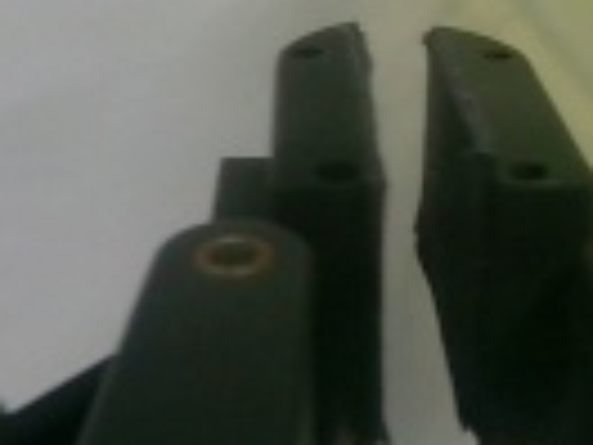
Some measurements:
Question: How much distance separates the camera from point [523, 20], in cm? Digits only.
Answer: 13.5

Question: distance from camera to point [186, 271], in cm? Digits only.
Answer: 7.5

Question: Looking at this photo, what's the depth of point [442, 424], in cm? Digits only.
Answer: 12.5

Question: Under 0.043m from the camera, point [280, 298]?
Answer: No.

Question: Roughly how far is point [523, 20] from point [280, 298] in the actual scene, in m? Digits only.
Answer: 0.078

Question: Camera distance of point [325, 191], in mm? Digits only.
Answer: 82

